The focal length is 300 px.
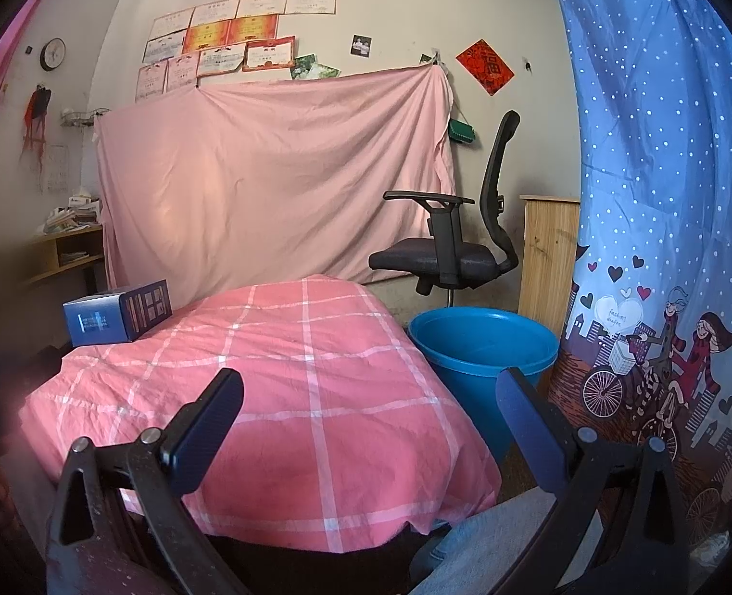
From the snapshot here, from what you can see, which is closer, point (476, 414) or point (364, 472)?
point (364, 472)

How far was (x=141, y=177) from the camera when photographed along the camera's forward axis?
107.5 centimetres

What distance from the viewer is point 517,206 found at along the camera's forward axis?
5.157 feet

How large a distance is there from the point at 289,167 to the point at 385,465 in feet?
4.462

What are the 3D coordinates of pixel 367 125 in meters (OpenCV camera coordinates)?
(0.008, -0.838, 1.267)

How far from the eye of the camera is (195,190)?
3.906 ft

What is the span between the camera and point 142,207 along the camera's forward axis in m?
1.119

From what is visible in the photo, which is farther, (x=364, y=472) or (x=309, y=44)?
(x=309, y=44)

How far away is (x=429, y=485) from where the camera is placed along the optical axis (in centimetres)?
17.5

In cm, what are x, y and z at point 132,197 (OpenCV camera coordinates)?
(-118.8, -49.2, 108.3)

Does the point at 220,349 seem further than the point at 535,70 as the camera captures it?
No

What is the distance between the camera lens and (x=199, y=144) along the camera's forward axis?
113.4 centimetres

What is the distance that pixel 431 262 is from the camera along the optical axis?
876 mm

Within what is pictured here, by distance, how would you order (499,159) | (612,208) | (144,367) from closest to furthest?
(144,367) → (612,208) → (499,159)

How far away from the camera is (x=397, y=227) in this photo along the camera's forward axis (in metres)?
1.428

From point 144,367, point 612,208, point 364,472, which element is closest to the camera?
point 364,472

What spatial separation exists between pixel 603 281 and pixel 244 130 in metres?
1.487

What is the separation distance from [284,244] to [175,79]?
1163mm

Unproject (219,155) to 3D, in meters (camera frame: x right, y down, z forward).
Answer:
(-0.709, -0.679, 1.180)

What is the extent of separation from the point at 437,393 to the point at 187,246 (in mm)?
1402

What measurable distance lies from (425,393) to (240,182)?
1.337 metres

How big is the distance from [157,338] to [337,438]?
0.329 metres

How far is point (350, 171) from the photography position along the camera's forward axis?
1.332 m
